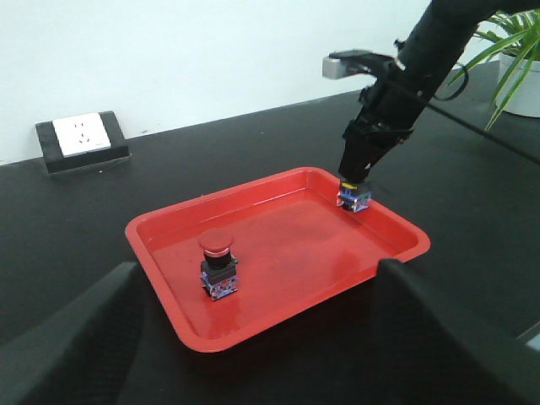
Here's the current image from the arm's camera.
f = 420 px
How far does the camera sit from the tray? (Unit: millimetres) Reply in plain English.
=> Estimated at 556 mm.
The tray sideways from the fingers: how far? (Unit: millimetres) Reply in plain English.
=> I'd say 60 mm to the right.
